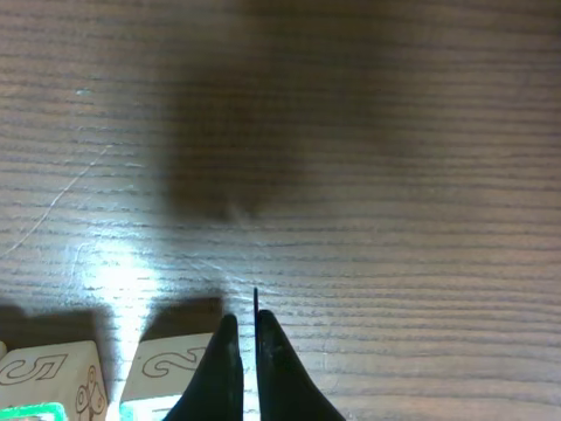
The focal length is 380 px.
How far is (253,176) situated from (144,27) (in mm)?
55

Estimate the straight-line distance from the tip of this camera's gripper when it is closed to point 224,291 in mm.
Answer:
37

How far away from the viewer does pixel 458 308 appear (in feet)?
0.482

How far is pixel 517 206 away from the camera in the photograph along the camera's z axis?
14.2 centimetres

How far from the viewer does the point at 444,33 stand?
0.409 ft

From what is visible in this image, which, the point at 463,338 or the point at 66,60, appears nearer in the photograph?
the point at 66,60

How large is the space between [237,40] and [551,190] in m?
0.120

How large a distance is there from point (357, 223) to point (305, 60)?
0.184ft

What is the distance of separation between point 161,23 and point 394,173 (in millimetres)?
88

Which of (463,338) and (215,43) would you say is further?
(463,338)

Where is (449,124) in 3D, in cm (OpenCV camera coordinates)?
(5.5, -2.8, 13.1)

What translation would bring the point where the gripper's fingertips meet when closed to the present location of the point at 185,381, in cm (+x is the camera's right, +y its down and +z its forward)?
(-1.7, 1.5, 1.4)

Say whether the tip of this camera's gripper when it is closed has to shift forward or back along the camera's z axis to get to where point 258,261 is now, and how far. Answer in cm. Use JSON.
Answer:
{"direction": "forward", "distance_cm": 3.5}

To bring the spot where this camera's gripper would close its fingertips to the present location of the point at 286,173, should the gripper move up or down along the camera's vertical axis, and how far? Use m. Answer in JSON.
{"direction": "up", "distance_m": 0.046}

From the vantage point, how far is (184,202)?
12.1cm

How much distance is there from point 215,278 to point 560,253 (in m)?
0.126

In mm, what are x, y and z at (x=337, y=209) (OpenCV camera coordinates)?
(19, 0, 131)

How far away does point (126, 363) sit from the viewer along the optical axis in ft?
0.421

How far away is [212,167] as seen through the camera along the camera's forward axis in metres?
0.120

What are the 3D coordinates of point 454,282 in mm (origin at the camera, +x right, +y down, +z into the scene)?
(62, 26, 144)

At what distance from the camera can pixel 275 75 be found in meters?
0.118

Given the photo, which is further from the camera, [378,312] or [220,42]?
[378,312]

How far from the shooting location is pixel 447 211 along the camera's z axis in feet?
0.452

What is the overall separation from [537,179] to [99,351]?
0.164 m

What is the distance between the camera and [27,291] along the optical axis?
117 mm
